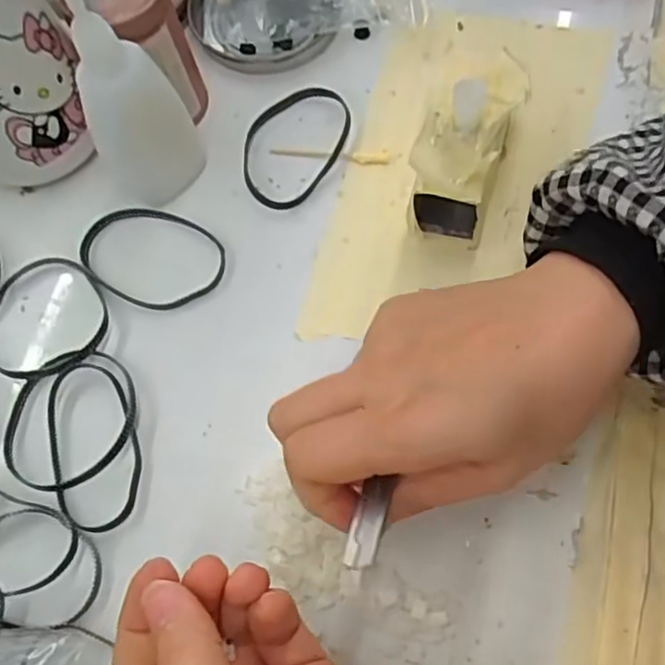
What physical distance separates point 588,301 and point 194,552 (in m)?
0.179

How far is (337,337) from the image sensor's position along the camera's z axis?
0.995 feet

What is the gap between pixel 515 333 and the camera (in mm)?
215

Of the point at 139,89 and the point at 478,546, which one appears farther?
the point at 139,89

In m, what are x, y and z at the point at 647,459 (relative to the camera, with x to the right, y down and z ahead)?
(0.129, 0.052, 0.254)

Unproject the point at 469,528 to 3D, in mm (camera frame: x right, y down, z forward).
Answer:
(55, 79, 255)

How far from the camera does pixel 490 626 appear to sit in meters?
0.236

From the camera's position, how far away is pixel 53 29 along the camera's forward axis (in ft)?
1.059

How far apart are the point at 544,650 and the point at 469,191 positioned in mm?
188

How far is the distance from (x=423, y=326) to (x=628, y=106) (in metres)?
0.196

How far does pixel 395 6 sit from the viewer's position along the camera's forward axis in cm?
37.4

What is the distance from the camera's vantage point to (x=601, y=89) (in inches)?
13.73

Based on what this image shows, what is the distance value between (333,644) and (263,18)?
0.314 meters

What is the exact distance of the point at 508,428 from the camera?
20.7cm

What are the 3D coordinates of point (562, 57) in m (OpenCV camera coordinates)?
(0.120, -0.138, 0.359)

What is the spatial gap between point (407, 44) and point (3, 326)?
0.240m

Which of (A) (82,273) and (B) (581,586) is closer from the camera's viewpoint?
(B) (581,586)

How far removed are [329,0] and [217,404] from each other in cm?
22.5

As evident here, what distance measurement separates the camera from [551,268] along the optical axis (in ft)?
0.759

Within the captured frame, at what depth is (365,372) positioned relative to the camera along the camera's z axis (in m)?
0.224

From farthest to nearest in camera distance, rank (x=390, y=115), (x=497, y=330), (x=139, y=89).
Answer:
1. (x=390, y=115)
2. (x=139, y=89)
3. (x=497, y=330)

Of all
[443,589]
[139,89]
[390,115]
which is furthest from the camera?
[390,115]
